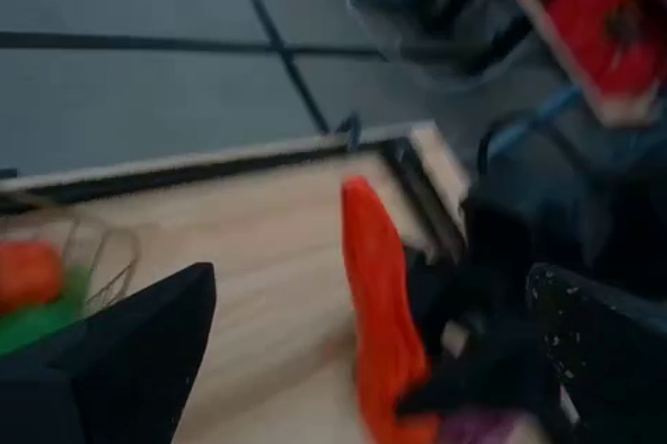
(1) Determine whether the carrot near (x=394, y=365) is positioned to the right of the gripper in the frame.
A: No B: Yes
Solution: B: Yes
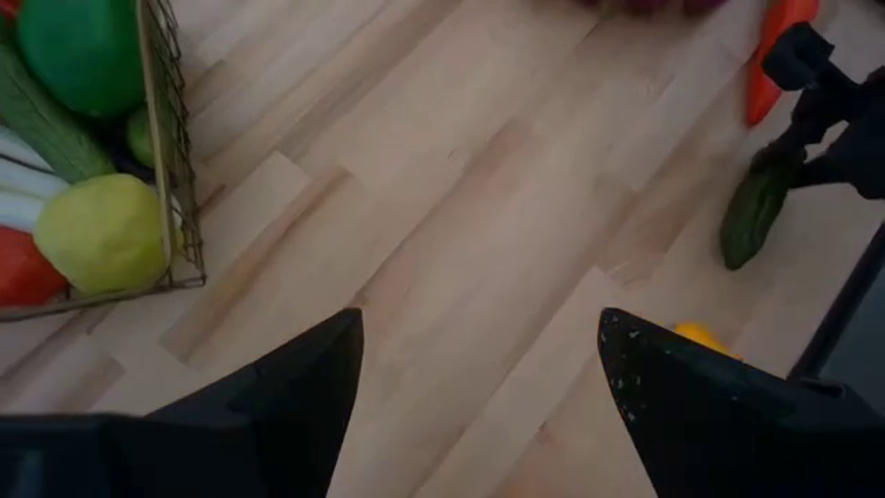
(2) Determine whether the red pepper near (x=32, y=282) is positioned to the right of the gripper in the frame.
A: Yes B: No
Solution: B: No
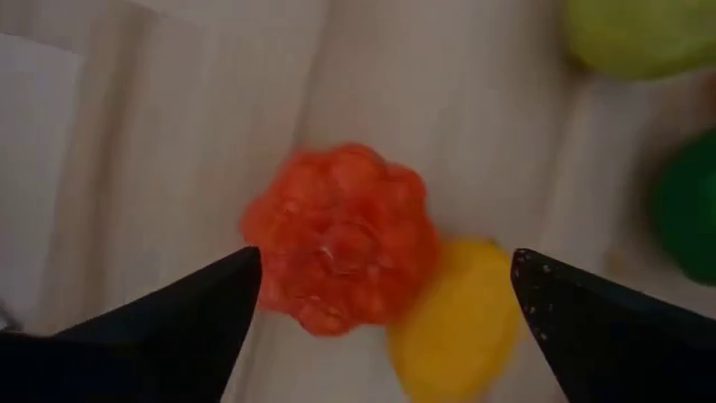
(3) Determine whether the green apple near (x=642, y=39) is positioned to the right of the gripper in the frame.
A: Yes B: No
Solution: A: Yes
